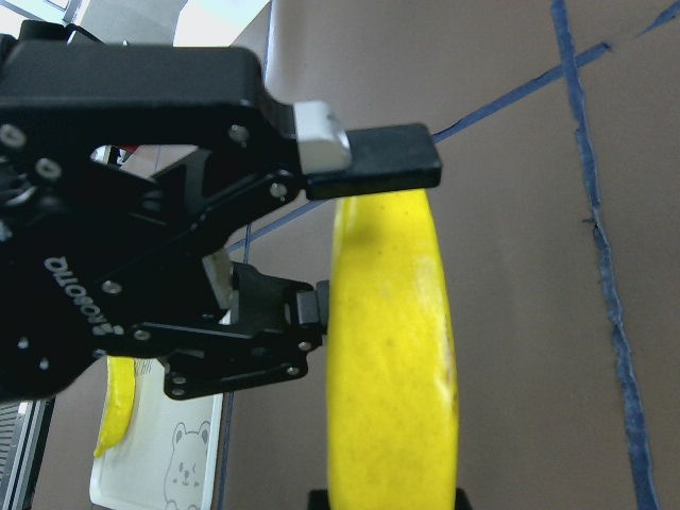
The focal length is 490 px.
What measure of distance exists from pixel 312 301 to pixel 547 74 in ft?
0.82

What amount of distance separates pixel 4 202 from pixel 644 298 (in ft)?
0.90

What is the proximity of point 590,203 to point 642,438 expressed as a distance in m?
0.13

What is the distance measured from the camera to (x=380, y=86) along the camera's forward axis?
0.47 metres

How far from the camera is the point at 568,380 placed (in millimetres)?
268

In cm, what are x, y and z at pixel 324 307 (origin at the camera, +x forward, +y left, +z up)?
(18.7, 0.6, -2.1)

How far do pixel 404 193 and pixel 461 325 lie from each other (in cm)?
20.7

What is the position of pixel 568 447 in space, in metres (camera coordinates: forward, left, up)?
(0.259, -0.120, -0.103)

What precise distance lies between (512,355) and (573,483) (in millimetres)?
74

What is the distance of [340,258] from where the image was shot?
14.1 centimetres

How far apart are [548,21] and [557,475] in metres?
0.29

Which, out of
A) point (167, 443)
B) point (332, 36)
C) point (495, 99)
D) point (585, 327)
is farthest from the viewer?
point (167, 443)

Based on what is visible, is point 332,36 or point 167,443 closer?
point 332,36

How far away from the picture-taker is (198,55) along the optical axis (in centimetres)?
11.0

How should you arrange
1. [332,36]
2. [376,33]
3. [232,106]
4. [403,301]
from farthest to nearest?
1. [332,36]
2. [376,33]
3. [403,301]
4. [232,106]

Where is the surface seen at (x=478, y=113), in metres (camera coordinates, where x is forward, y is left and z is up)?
(0.369, -0.103, 0.105)

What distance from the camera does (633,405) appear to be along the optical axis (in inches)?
9.50

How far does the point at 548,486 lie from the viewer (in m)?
0.26

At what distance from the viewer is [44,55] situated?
0.353 ft

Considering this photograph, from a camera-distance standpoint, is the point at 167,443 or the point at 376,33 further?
the point at 167,443

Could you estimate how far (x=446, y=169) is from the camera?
1.240ft

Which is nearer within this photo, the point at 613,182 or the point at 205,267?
the point at 205,267

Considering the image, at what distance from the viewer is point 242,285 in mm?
180
